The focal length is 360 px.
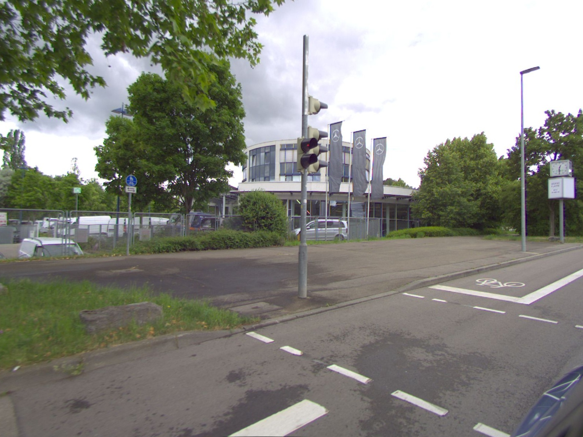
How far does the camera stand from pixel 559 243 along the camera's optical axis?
73.0 feet

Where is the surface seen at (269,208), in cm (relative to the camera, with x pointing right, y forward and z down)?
(-124, 1946, -49)

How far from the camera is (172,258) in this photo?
39.0ft

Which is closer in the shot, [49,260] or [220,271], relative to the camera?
[220,271]

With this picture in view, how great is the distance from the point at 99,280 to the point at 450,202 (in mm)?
34813

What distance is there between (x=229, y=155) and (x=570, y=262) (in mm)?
14987

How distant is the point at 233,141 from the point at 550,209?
102 ft

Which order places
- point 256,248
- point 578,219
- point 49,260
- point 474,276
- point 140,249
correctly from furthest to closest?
1. point 578,219
2. point 256,248
3. point 140,249
4. point 49,260
5. point 474,276

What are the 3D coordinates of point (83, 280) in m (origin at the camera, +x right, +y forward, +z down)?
(-4.59, 7.66, 1.31)

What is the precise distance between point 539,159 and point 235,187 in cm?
2827

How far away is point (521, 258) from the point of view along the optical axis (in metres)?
13.6

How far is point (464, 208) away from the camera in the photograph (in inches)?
1438

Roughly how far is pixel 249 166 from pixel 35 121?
154 feet

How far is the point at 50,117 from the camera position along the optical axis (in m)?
7.31

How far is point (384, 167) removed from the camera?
1073 inches

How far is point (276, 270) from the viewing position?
32.4ft

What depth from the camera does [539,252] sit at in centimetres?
1581

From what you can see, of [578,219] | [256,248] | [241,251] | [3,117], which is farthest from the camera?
[578,219]

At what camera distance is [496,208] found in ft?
142

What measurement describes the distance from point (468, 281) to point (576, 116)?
97.7 ft

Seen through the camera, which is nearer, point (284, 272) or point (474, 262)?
point (284, 272)

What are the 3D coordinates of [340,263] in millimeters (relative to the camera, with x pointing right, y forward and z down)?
(1466, 11258, 1326)

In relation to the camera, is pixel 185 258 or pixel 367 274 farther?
pixel 185 258
